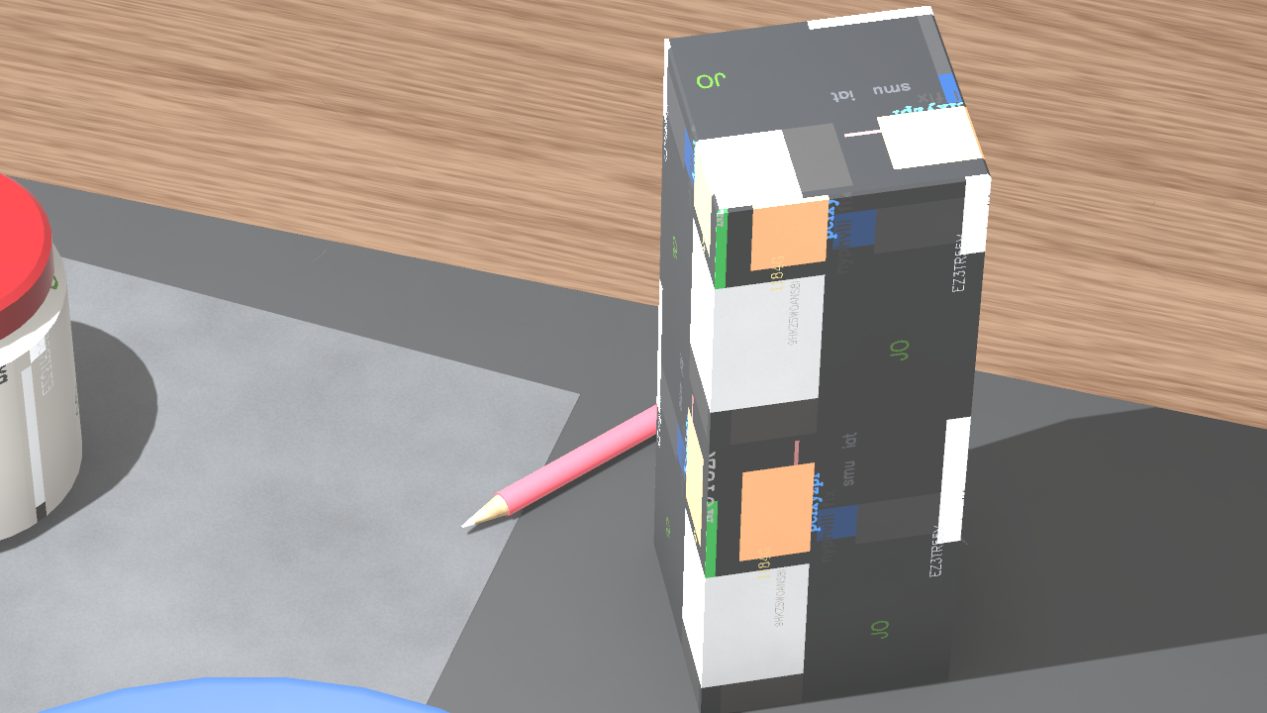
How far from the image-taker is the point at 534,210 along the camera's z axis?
2634mm

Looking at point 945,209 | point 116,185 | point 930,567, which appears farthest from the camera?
point 116,185

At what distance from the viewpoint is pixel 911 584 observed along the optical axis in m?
1.448

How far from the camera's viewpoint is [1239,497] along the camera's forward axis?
153.4 centimetres

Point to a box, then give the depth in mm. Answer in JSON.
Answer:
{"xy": [816, 355], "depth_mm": 1373}

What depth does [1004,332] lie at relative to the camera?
101.50 inches

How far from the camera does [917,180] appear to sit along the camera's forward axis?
4.382ft

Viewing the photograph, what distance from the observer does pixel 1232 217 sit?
2.636m

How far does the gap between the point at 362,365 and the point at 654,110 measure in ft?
3.711

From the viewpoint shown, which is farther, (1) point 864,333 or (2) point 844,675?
(2) point 844,675

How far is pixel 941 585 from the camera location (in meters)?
1.451

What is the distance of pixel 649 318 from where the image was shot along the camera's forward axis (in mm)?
1582

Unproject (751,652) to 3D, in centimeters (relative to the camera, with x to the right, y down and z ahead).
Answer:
(3.3, 8.3, 145.5)

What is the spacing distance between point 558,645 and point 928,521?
125mm

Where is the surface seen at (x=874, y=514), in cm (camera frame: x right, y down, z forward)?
(6.6, 4.3, 142.4)

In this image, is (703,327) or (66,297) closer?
(703,327)

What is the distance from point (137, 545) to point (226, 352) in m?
0.082

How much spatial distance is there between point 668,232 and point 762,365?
0.192 feet
